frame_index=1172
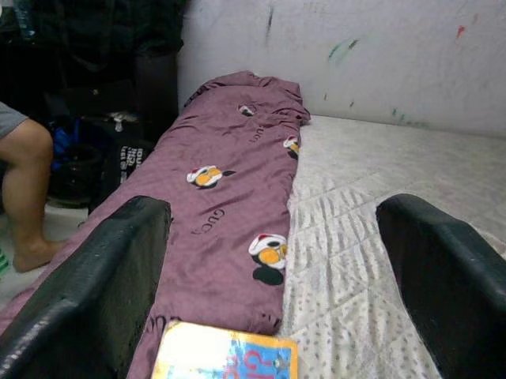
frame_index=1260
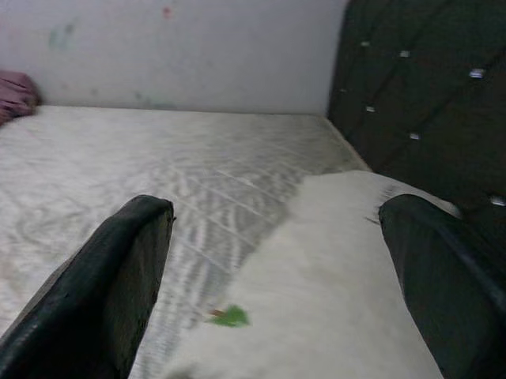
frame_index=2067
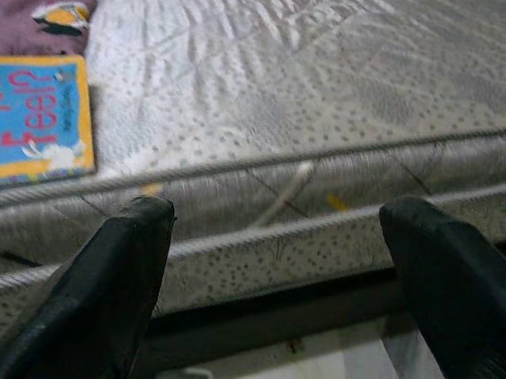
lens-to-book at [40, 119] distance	12.3 inches
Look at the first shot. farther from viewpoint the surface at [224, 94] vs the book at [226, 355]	The surface at [224, 94]
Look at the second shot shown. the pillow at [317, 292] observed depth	14.9 inches
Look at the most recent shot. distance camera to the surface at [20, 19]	18.8 inches
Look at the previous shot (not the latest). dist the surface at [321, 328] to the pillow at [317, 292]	1.8 inches
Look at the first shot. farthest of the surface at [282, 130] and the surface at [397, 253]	The surface at [282, 130]
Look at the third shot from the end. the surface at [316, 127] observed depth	50.7 inches
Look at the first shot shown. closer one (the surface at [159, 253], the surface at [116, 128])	The surface at [159, 253]
